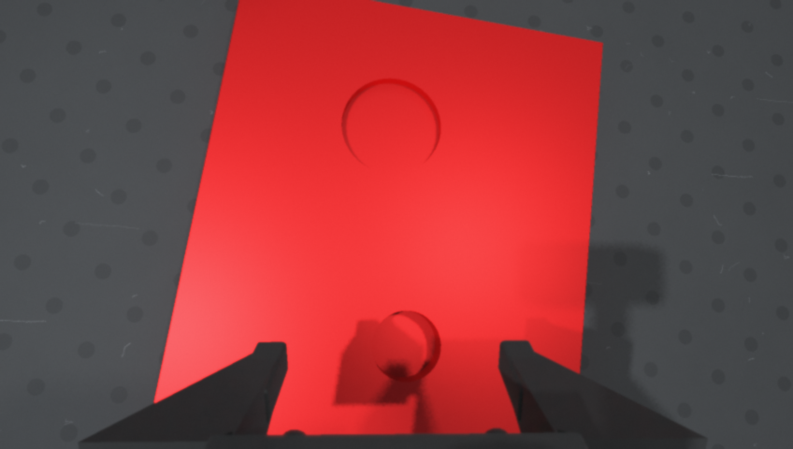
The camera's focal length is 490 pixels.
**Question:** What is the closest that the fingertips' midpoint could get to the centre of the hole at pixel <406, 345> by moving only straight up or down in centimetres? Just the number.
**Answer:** 1.2

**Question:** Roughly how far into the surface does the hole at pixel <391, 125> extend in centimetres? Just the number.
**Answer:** 0.5

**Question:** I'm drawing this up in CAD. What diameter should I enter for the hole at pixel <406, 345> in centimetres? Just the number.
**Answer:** 2.9

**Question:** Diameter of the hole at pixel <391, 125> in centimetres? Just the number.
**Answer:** 4.5

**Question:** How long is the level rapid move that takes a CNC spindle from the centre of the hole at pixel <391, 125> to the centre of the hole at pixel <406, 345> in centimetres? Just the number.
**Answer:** 9.6

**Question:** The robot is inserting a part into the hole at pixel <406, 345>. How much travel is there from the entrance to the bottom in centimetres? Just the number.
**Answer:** 1.5

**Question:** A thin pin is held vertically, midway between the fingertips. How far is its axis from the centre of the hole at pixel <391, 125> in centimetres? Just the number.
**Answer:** 9.3

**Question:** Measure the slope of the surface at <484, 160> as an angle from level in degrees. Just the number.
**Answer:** 0

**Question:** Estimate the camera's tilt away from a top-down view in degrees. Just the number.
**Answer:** 11

